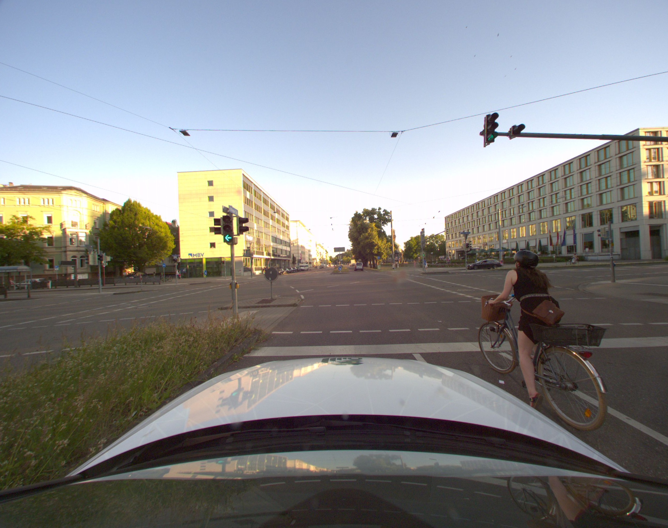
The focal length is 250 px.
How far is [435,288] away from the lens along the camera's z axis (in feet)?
48.2

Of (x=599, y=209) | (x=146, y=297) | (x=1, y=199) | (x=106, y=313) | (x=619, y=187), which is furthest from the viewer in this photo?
(x=599, y=209)

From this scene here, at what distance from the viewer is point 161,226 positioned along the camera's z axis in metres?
50.2

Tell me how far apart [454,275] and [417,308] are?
606 inches

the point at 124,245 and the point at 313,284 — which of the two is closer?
the point at 313,284

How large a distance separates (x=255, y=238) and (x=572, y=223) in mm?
74081

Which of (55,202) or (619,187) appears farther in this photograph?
(619,187)

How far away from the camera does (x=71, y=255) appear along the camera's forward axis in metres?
43.7

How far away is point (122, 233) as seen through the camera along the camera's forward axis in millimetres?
43504

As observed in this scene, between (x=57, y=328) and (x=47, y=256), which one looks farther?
(x=47, y=256)

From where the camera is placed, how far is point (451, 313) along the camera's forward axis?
24.9 ft

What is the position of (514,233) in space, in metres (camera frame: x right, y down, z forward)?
(53.92, -8.60, 76.49)

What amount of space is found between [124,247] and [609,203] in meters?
92.3

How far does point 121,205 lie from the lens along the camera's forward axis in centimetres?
4639

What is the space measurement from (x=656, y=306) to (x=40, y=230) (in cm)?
7144

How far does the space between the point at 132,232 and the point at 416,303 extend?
5322 centimetres

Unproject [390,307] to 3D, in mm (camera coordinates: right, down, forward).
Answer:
(1860, 1587, 9001)

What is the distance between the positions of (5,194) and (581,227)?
11056cm

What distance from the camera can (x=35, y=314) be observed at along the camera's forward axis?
1205 centimetres

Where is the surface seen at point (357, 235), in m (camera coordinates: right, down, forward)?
(5.34, -7.42, 69.68)

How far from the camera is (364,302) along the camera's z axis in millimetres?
10318

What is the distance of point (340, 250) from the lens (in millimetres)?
46304

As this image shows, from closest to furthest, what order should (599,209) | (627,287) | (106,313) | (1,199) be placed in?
1. (106,313)
2. (627,287)
3. (1,199)
4. (599,209)
